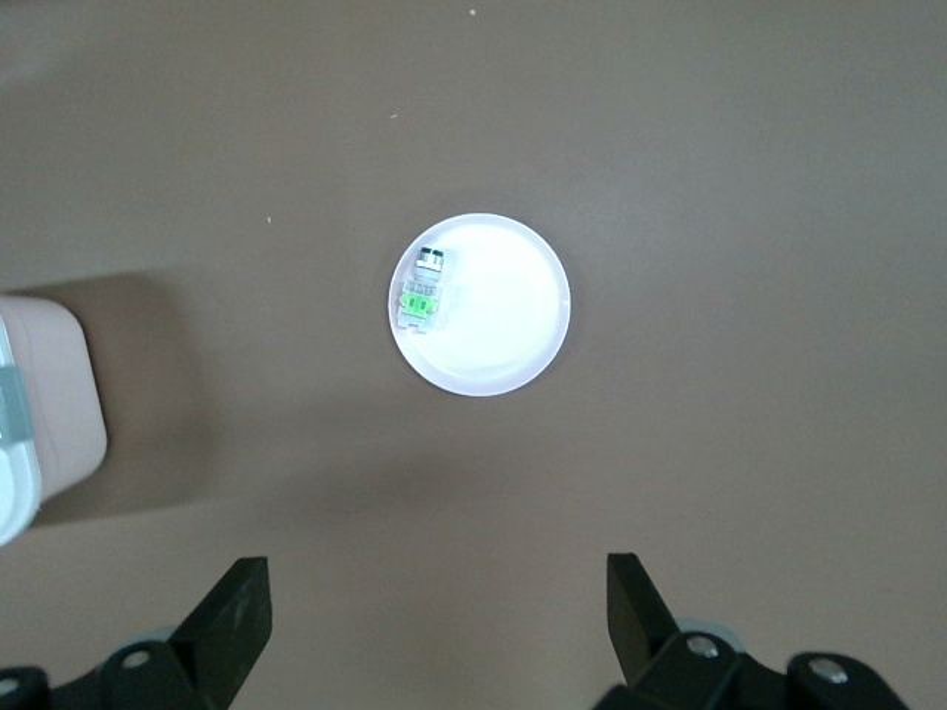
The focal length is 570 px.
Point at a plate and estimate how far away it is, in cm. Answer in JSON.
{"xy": [505, 303], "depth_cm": 58.9}
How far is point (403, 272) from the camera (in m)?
0.583
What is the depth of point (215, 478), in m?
0.622
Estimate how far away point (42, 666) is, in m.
0.648
